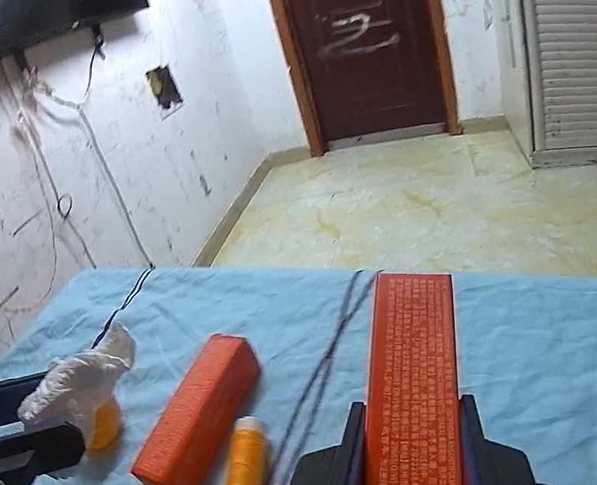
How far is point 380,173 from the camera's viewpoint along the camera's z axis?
2242 millimetres

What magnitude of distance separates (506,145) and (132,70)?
1.819 m

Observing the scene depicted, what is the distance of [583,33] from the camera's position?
1.473m

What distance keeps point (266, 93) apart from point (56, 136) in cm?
156.1

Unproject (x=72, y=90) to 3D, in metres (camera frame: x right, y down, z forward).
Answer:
(-0.754, -0.502, 1.279)

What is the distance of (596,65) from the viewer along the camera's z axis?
5.008 feet

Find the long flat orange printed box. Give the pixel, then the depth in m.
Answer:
(413, 406), 0.102 m

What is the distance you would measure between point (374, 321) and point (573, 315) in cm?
14.1

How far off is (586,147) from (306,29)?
1.600m

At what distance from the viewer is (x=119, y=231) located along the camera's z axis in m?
1.459

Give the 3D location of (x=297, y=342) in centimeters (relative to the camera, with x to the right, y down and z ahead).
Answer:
(-0.1, 5.6, 25.3)

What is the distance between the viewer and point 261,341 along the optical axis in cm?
26.4

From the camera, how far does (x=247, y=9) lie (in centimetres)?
231.2

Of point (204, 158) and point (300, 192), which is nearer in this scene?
point (204, 158)

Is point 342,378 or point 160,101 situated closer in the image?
point 342,378

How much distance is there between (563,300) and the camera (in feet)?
0.687

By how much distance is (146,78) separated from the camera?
167.7cm

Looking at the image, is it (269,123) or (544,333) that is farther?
(269,123)
